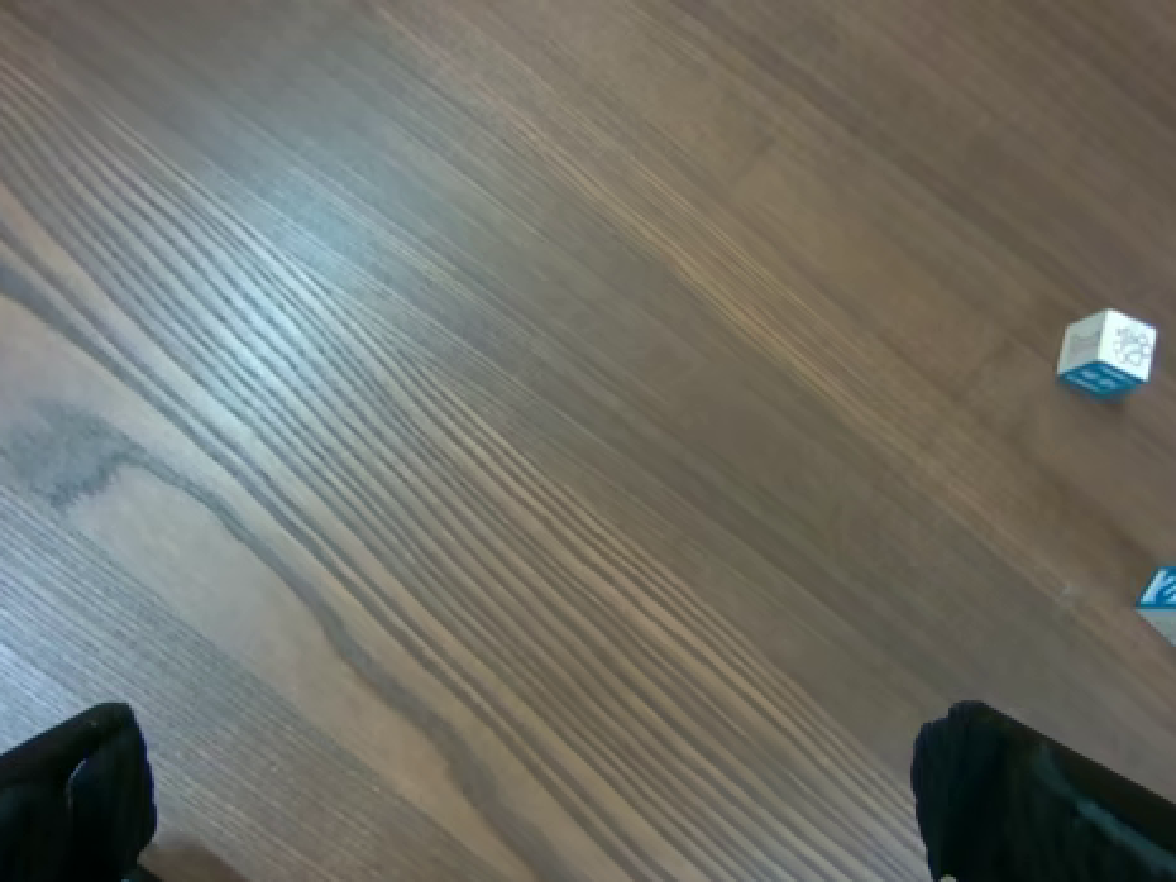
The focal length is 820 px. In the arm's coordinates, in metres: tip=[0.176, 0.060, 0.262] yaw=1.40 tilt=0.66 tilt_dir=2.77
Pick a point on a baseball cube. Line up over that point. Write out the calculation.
Baseball cube: pixel (1108, 344)
Going straight down, the gripper lands at: (446, 645)
Offset right in the image ≈ 0.330 m
Offset up in the image ≈ 0.150 m
Image right, in the arm's axes = (cos(yaw), sin(yaw)) = (cos(1.40), sin(1.40)) = (0.170, 0.985)
Image up, in the arm's axes = (-sin(yaw), cos(yaw)) = (-0.985, 0.170)
Move = offset right × image right + offset up × image up = 0.330 × (0.170, 0.985) + 0.150 × (-0.985, 0.170) = (-0.092, 0.351) m
New position = tip + move = (0.176, 0.060) + (-0.092, 0.351) = (0.084, 0.411) m
Distance to move = √((-0.092)² + 0.351²) = 0.363 m
Lined up already (within 0.02 m)? 0.363 ≥ 0.02, so no
